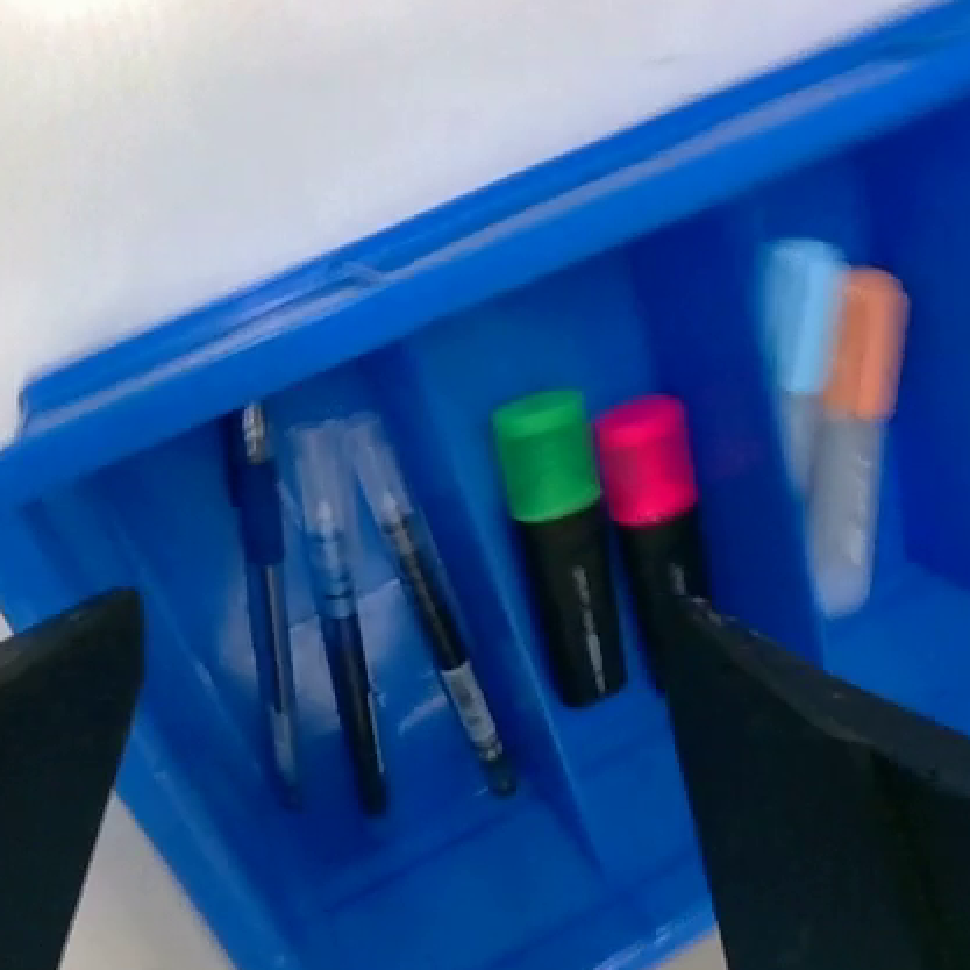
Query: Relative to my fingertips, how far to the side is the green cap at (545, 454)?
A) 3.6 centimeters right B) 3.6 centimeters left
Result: A
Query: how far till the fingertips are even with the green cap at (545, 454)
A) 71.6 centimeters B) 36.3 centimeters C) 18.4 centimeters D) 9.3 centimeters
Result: D
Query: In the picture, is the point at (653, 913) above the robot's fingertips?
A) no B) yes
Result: A
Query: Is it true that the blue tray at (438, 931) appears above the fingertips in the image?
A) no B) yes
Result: A
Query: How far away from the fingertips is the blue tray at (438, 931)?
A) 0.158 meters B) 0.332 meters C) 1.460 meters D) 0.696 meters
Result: A
